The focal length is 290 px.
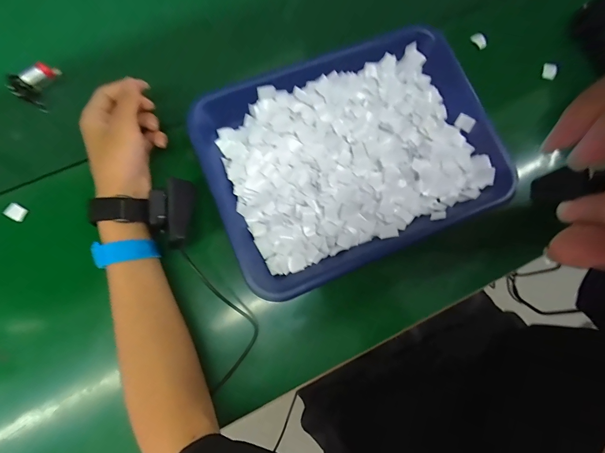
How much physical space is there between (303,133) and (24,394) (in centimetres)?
60.4

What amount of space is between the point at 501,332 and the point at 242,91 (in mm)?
432

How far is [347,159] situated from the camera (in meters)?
0.357

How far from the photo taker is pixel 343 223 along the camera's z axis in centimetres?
33.7

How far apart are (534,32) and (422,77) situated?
0.410m

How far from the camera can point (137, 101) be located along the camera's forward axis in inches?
12.33

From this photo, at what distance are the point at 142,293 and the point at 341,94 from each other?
319 millimetres

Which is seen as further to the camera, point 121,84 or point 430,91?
point 430,91

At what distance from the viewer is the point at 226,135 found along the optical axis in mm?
355

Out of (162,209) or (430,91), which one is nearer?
(162,209)

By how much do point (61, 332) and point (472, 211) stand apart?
0.664m

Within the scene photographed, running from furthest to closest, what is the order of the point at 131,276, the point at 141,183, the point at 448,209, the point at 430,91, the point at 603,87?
1. the point at 430,91
2. the point at 448,209
3. the point at 141,183
4. the point at 131,276
5. the point at 603,87

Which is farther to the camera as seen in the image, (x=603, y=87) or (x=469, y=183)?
(x=469, y=183)

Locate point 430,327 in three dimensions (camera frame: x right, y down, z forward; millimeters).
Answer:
(165, 130, 374)

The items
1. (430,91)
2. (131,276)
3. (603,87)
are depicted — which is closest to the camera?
(603,87)

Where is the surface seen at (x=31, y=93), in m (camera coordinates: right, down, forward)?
(-0.323, -0.159, 0.347)

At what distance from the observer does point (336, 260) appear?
328 millimetres

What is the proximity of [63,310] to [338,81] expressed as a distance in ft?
1.898

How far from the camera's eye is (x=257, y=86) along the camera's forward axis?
1.130ft

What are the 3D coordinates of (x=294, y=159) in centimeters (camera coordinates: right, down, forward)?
(-1.0, -8.0, 34.7)

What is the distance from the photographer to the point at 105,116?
0.308 m

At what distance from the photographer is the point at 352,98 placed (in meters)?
0.369

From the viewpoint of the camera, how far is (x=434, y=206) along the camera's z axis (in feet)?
1.163
